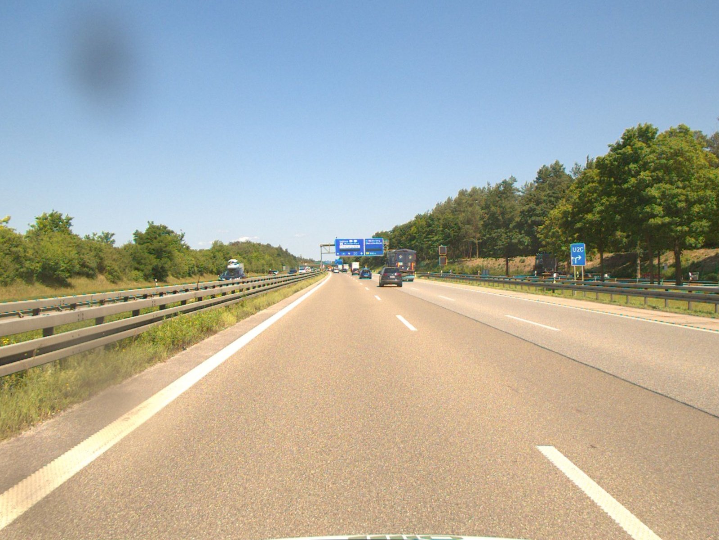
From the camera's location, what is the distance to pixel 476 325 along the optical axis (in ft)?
63.0

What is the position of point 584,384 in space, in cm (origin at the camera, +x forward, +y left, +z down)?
(966, -301, 145)

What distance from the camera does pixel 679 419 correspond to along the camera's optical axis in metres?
7.40

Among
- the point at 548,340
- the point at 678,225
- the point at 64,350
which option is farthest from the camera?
the point at 678,225

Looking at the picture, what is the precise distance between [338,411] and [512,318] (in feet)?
48.8

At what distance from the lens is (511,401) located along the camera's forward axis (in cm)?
835

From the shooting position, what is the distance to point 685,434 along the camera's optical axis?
674 centimetres

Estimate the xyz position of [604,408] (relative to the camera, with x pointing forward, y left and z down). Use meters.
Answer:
(7.86, -2.66, 1.44)

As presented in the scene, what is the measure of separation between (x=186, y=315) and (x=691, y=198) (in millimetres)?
41854

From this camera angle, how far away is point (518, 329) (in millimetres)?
18448

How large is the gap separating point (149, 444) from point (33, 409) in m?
1.72

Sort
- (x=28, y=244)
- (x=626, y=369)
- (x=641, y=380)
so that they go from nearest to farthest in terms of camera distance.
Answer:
(x=641, y=380), (x=626, y=369), (x=28, y=244)

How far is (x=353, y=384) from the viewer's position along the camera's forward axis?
9516mm

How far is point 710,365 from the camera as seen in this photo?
1150cm

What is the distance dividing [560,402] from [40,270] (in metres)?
73.4

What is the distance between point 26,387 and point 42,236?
253 feet

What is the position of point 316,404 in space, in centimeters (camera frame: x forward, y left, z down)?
(803, 48, 142)

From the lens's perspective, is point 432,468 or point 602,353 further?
point 602,353

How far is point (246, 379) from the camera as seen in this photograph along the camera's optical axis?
989 cm

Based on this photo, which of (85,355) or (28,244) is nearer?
(85,355)

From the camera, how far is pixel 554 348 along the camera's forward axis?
13.9m

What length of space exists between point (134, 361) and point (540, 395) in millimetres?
5559
